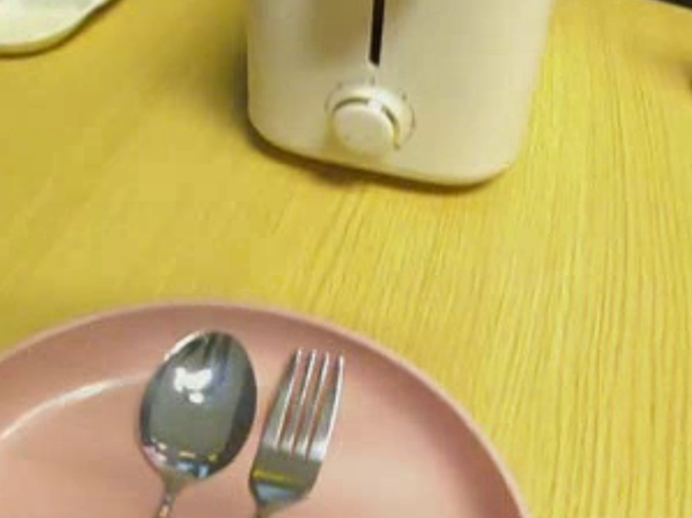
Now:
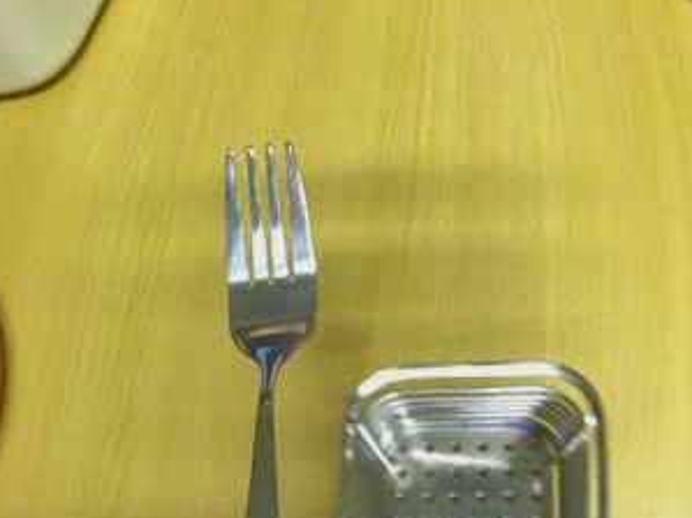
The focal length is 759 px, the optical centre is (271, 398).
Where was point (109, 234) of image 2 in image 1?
[614, 432]
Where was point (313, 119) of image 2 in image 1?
out of view
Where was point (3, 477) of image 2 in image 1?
out of view
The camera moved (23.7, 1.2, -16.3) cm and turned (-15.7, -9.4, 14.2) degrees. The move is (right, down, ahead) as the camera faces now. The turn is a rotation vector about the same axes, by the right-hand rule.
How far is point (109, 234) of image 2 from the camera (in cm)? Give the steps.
In image 1: (614, 432)
Lens distortion: too large to triangulate
Estimated depth ≈ 38.3 cm
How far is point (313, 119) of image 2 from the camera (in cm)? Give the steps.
In image 1: out of view, so can't triangulate
Estimated depth ≈ 36.7 cm
